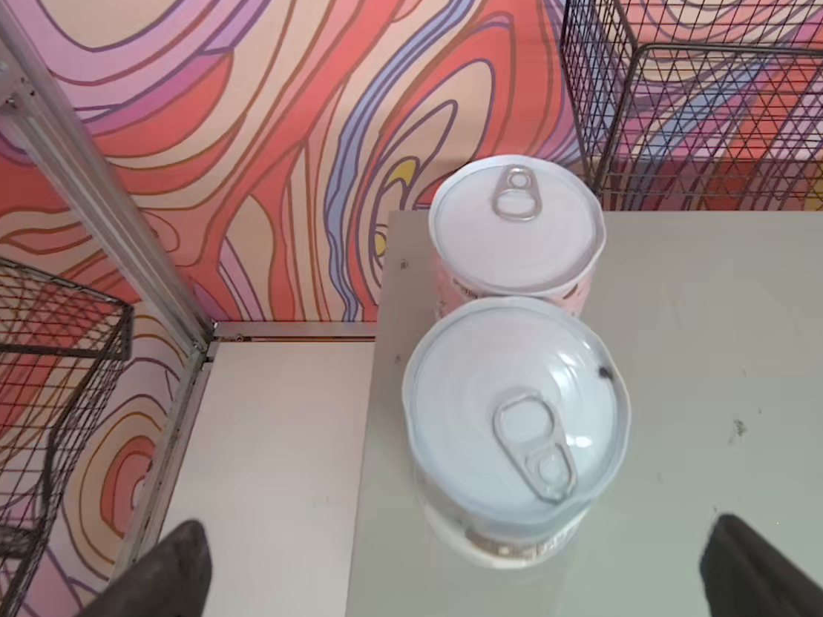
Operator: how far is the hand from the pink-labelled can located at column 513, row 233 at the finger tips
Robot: 136 mm, roughly.
